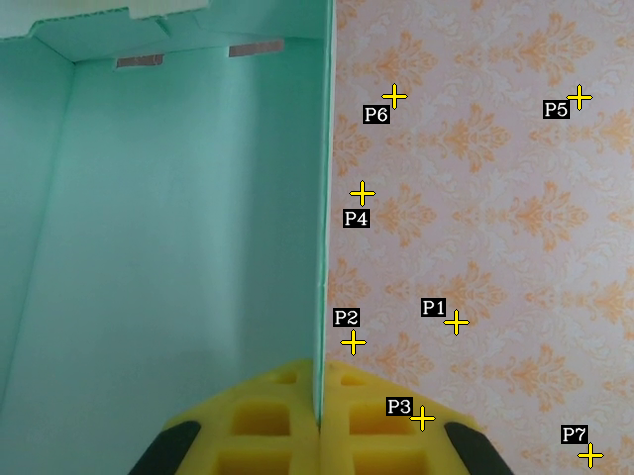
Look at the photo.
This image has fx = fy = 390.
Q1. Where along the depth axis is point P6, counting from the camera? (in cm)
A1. Around 36.7 centimeters

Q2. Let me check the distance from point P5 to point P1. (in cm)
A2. Around 22.1 centimeters

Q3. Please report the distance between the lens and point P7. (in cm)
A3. Around 33.3 centimeters

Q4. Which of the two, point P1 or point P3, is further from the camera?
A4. Point P1

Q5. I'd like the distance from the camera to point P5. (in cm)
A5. Around 32.3 centimeters

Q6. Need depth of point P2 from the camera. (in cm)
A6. Around 39.1 centimeters

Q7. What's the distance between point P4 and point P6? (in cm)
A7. Around 9.7 centimeters

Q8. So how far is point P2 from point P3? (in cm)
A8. Around 33.5 centimeters

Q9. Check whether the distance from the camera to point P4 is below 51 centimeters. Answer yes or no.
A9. Yes

